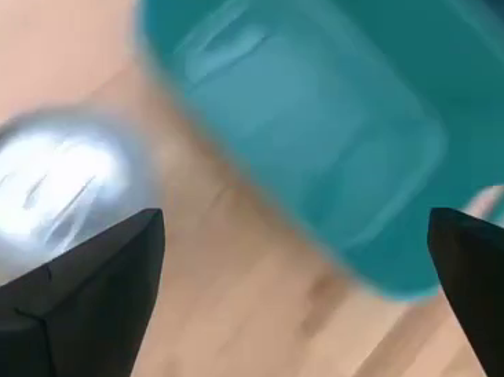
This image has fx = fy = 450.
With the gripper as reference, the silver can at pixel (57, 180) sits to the left.
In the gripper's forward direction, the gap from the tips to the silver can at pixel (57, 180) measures 35 millimeters.
